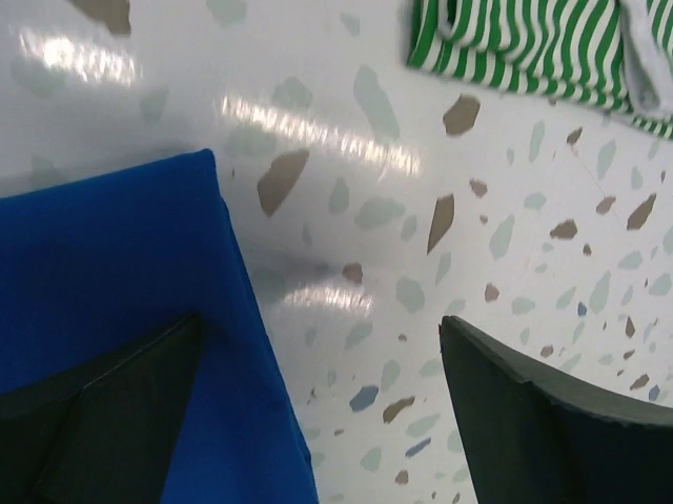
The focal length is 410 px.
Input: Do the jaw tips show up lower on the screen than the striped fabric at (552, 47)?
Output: yes
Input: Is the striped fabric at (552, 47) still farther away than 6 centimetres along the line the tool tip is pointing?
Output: yes
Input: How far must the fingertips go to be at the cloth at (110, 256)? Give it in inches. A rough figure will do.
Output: 3 inches
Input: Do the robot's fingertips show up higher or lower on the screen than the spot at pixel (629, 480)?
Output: higher
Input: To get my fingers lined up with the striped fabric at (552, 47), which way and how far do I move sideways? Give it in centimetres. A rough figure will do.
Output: right by 9 centimetres
